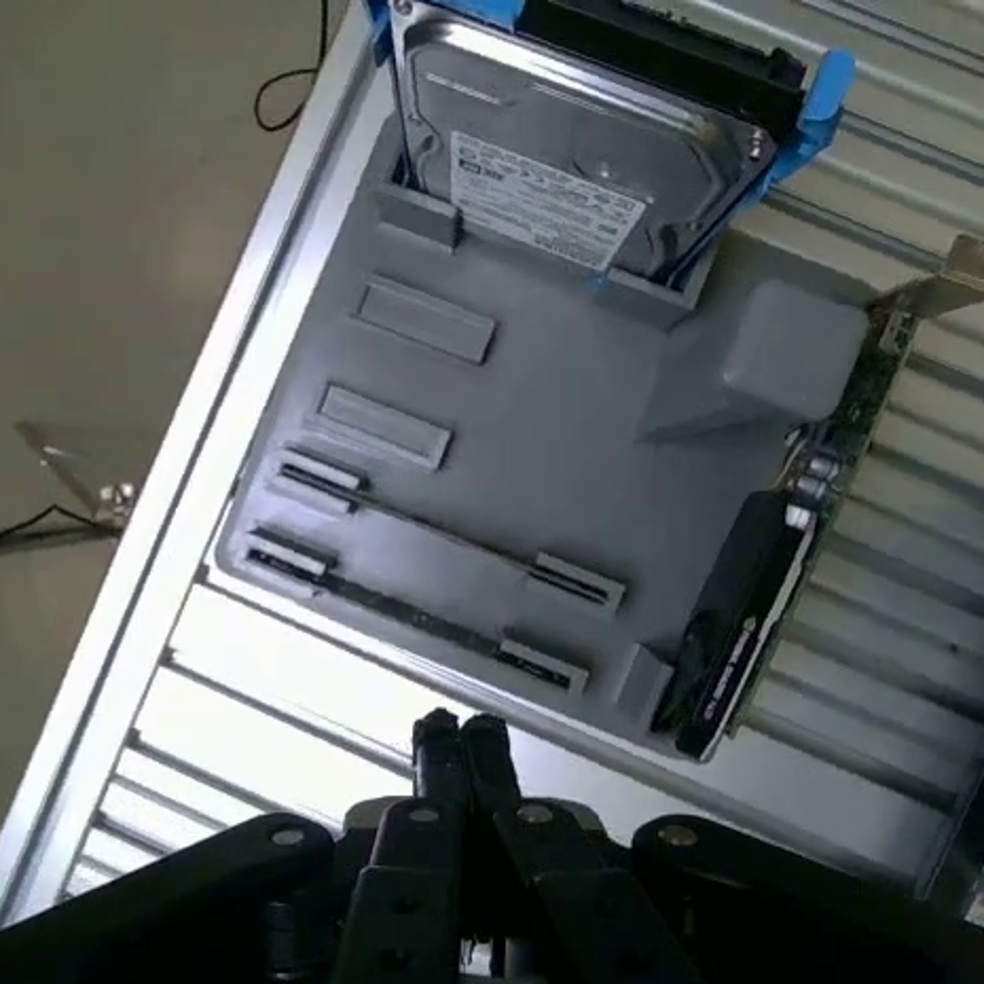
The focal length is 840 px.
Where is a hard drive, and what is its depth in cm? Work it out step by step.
Position in the image: (599, 136)
Edge pixels: (396, 72), (756, 182)
Apparent size = sqrt((756 - 396)^2 + (182 - 72)^2) = 376 px
Physical size: about 9.9 cm
Depth = focal length * physical size / apparent size = 840 * 9.9 / 376 = 22.1 cm
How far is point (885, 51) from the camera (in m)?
0.34
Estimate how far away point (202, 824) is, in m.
0.36
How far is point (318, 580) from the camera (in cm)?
32.5
